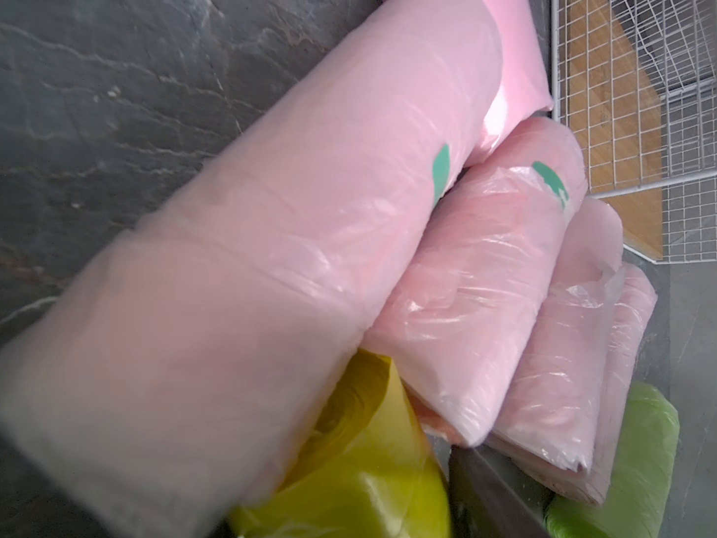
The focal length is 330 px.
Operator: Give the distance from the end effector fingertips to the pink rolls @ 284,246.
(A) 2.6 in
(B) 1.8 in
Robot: A
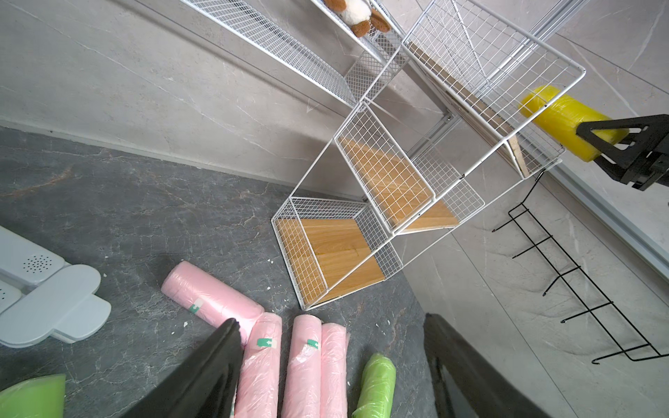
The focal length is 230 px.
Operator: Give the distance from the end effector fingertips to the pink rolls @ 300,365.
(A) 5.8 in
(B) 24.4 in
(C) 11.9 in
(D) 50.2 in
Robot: C
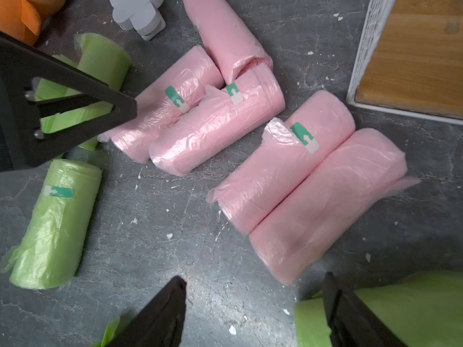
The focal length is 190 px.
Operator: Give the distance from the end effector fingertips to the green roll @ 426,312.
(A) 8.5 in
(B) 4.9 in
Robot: B
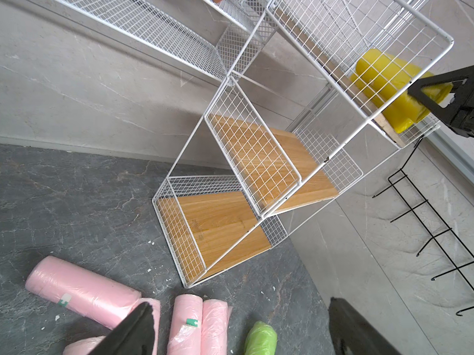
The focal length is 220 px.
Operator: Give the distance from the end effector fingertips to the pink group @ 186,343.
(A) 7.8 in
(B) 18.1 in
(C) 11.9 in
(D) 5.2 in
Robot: C
